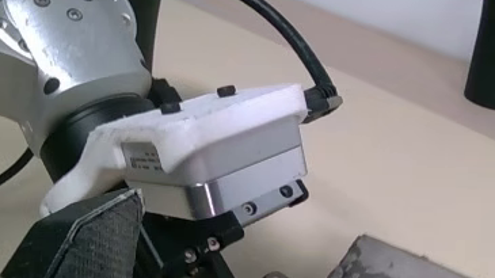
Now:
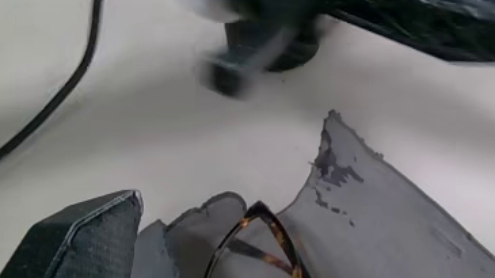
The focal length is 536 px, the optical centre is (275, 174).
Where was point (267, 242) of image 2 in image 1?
out of view
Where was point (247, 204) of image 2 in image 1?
out of view
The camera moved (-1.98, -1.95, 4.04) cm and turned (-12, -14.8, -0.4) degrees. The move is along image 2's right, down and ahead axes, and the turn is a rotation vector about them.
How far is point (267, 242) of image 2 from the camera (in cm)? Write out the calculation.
Match in image 1: out of view, so can't triangulate
Estimated depth ≈ 23.8 cm
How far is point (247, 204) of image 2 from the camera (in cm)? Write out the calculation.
Match in image 1: out of view, so can't triangulate
Estimated depth ≈ 25.5 cm
